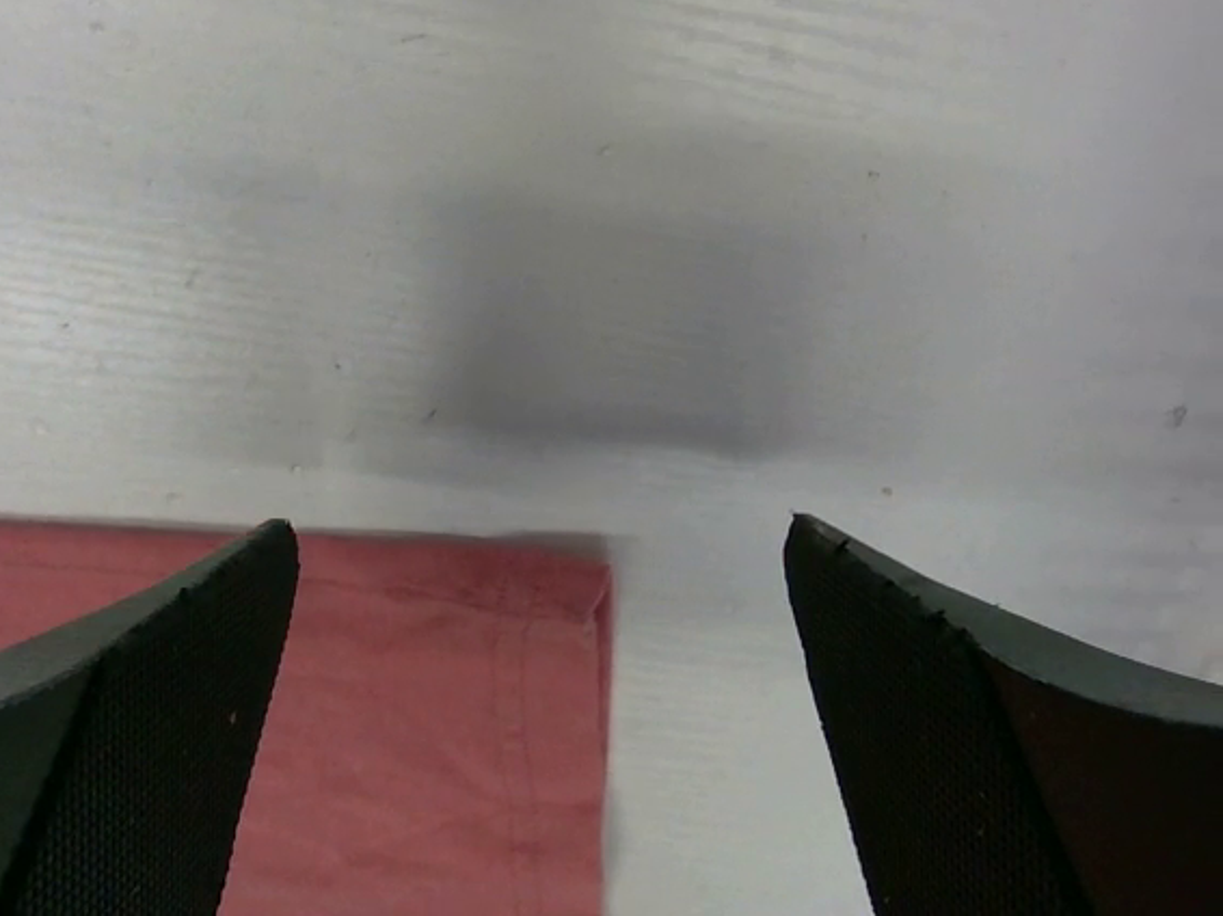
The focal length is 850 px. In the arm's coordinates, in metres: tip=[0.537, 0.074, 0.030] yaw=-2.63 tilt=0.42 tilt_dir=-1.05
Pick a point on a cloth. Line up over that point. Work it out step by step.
Cloth: at (433, 755)
Where the gripper would land: (542, 463)
Gap right in the picture ≈ -0.026 m
Gap up in the picture ≈ -0.078 m
Picture right, in the arm's axes = (cos(yaw), sin(yaw)) = (cos(-2.63), sin(-2.63)) = (-0.872, -0.490)
Picture up, in the arm's axes = (-sin(yaw), cos(yaw)) = (0.490, -0.872)
Move = gap right · picture right + gap up · picture up = -0.026 · (-0.872, -0.490) + (-0.078) · (0.490, -0.872) = (-0.016, 0.081) m
New position = tip + move = (0.537, 0.074) + (-0.016, 0.081) = (0.521, 0.155) m
Length of the move = √((-0.016)² + 0.081²) = 0.083 m
Lined up before moving (within 0.02 m)? 0.083 ≥ 0.02, so no
